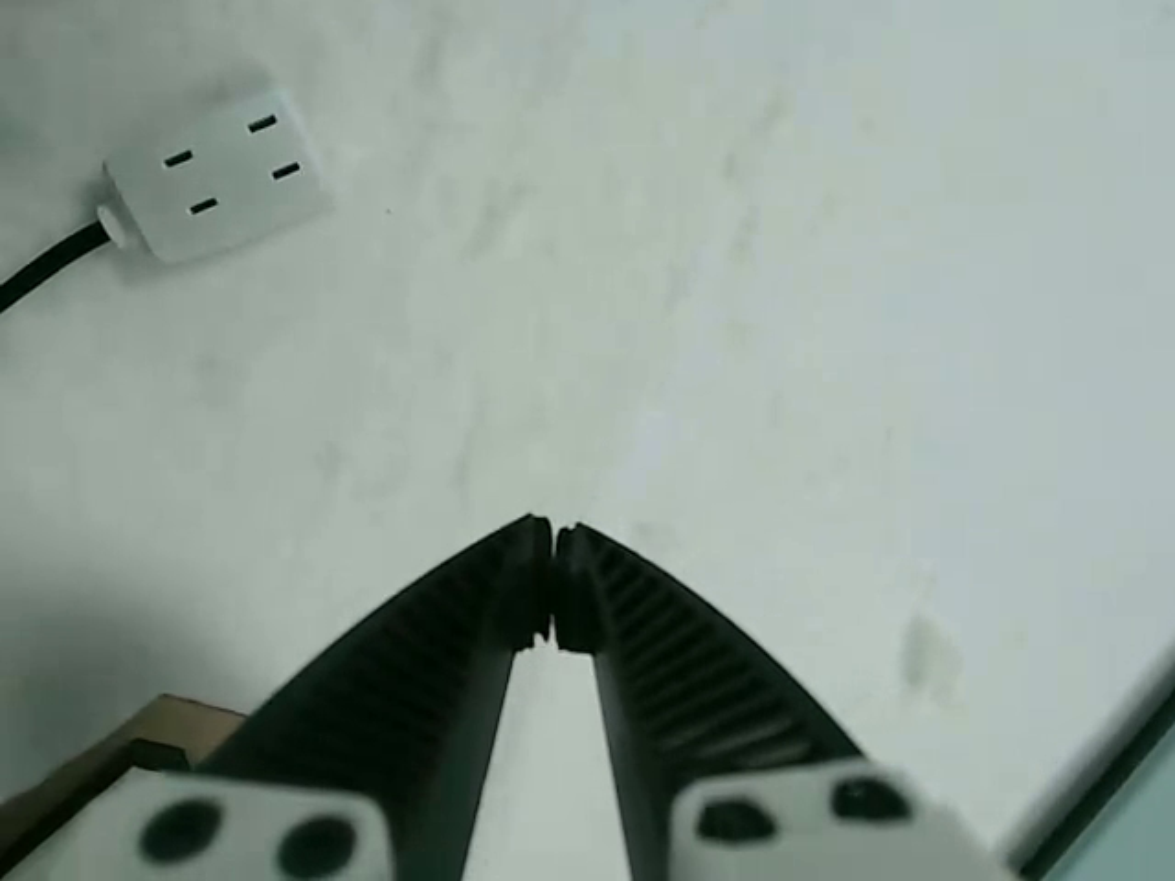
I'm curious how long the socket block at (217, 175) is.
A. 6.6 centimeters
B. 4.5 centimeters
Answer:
B
